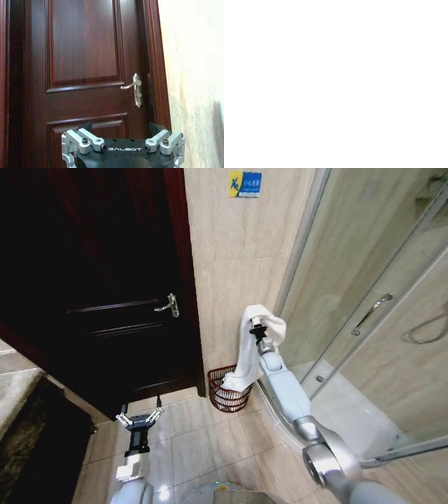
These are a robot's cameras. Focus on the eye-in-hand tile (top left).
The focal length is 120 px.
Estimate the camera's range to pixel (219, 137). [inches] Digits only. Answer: 23.5
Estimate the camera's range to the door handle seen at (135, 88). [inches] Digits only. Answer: 27.3
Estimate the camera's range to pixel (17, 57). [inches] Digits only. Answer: 24.9
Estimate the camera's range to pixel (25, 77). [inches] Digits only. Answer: 26.6
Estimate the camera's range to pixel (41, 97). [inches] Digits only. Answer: 26.6
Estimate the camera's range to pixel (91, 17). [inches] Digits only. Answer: 29.4
